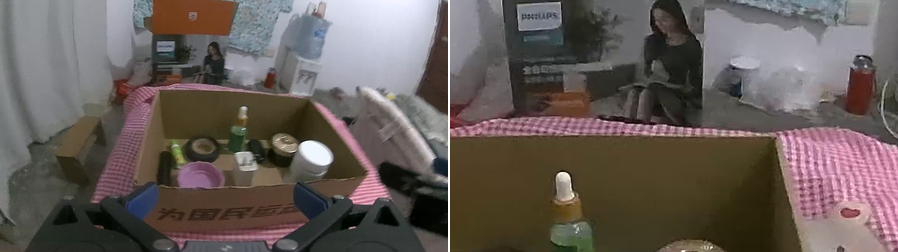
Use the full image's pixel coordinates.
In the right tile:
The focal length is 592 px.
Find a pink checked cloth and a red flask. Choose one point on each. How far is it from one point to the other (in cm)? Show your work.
Pink checked cloth: at (894, 187), depth ≈ 58.3 cm
Red flask: at (859, 84), depth ≈ 187.8 cm
Difference across the image ≈ 37.2 cm
Depth difference = 187.8 - 58.3 = 129.5 cm
Distance = √(difference across the image² + depth difference²) = √(37.2² + 129.5²) = 134.7 cm
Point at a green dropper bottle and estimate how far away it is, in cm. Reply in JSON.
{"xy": [570, 235], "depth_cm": 41.3}
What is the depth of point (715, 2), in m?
1.89
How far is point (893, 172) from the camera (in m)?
0.61
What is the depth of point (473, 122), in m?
1.44
